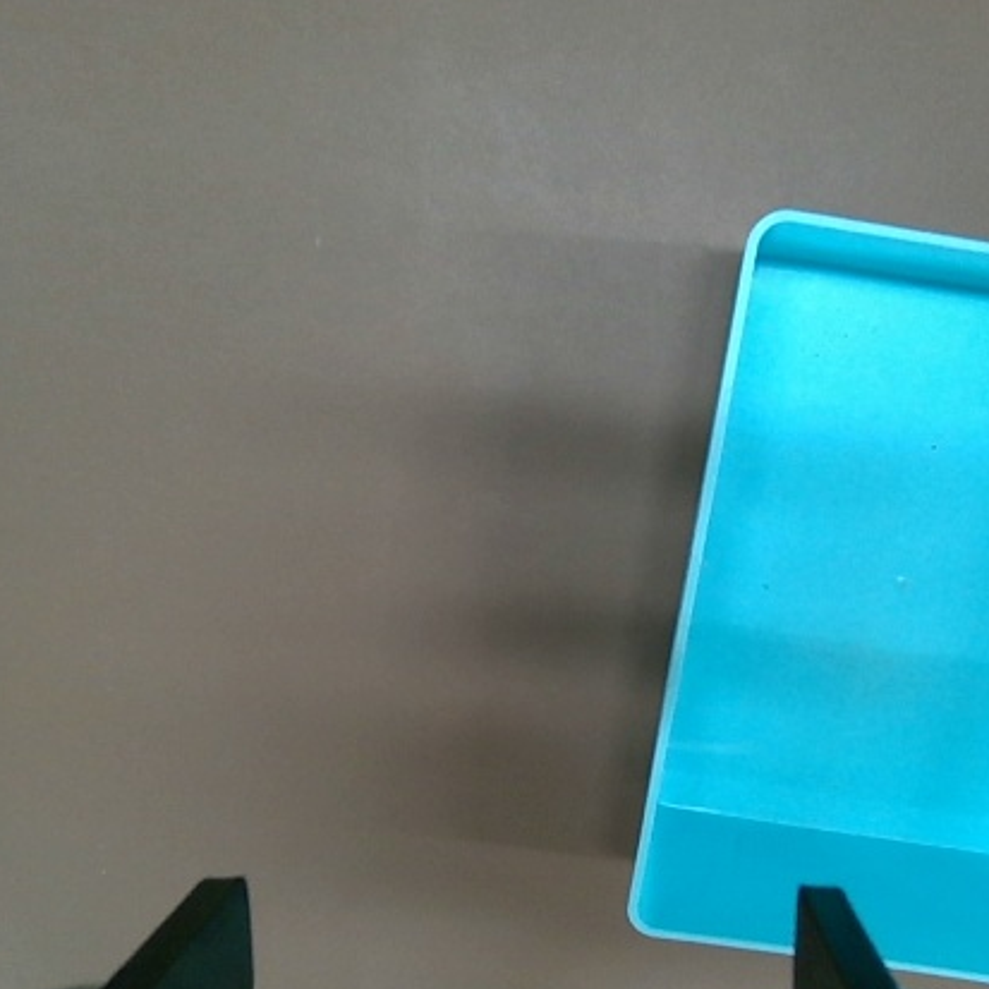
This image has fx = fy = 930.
Advance the TCP 0.7 m along its approach direction: would it remain short of the box at pixel x=947, y=642? Answer yes or no.
Answer: no
Relative to my gripper, is the box at pixel x=947, y=642 on the left or the right? Reply in plain English.
Answer: Right, no doubt.
